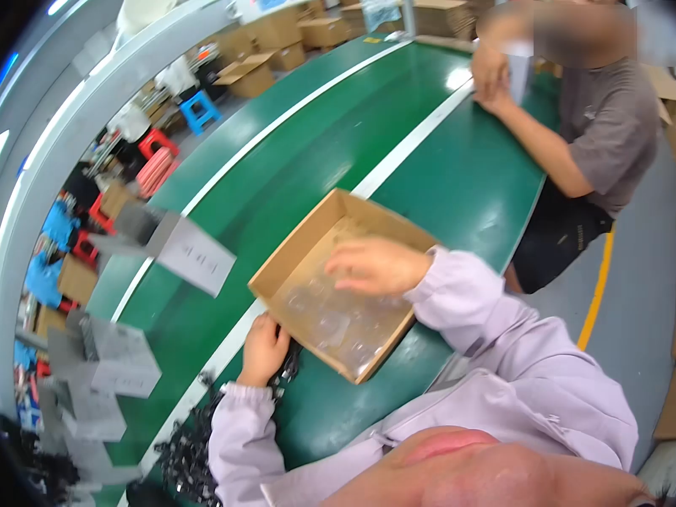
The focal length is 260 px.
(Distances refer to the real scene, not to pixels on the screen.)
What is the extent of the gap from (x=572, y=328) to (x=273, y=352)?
1.40 meters

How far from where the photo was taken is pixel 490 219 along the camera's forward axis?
432 millimetres

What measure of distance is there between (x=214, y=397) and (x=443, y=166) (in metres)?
0.67

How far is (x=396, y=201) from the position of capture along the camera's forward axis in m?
0.48

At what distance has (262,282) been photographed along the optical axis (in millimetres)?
417

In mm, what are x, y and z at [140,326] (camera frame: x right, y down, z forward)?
(-565, 200, 554)

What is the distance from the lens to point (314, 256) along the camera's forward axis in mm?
475

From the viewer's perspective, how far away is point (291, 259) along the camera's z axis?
0.45 metres

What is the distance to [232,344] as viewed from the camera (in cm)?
45.2

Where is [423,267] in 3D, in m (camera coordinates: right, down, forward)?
(0.101, 0.017, 0.298)

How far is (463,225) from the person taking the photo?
43.7 cm

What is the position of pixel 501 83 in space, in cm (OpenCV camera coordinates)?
(39.7, -43.2, 44.7)

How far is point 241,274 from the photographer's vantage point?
0.57 meters

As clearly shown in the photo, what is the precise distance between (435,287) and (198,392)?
0.50 metres

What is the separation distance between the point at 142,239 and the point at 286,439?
0.46 metres

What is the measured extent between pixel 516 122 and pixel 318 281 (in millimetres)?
579

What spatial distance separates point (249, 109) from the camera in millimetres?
988
